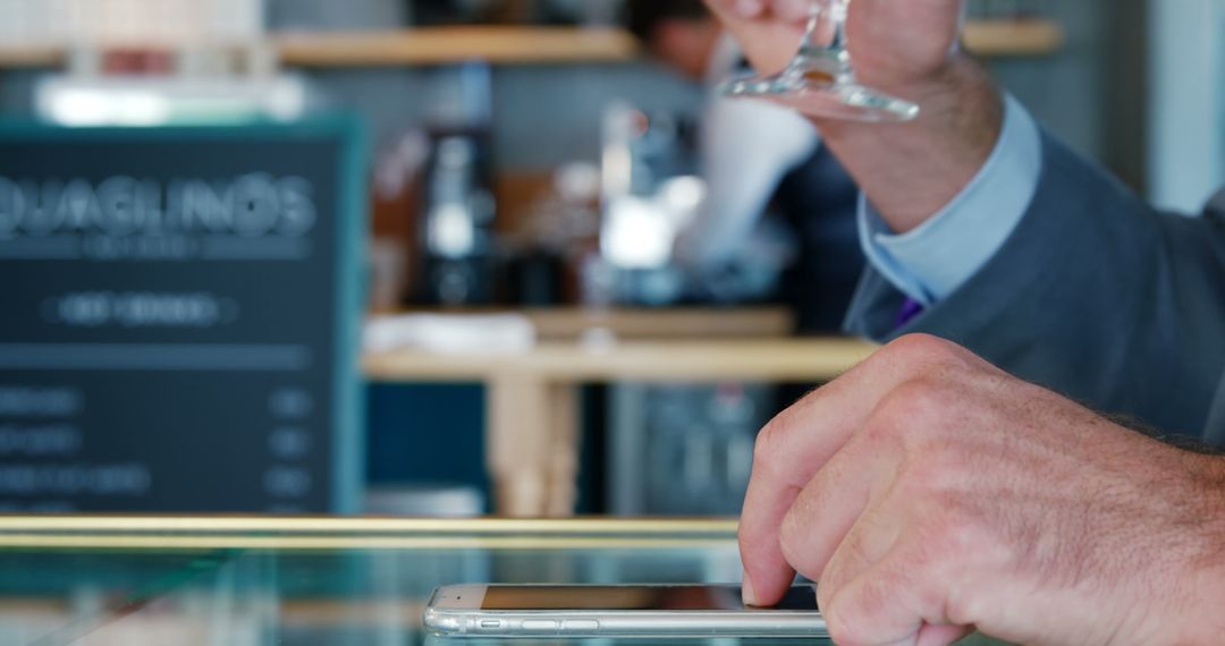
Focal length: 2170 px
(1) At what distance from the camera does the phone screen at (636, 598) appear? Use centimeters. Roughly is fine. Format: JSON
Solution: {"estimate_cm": 61}
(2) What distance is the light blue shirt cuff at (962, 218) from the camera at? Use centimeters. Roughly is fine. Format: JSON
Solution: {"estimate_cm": 91}
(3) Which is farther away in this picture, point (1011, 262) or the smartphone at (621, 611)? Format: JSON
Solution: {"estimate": "point (1011, 262)"}
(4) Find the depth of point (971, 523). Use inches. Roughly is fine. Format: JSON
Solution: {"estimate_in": 22}
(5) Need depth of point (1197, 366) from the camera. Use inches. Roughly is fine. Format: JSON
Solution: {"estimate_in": 35}
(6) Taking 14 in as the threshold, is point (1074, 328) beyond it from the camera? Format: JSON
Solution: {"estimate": true}
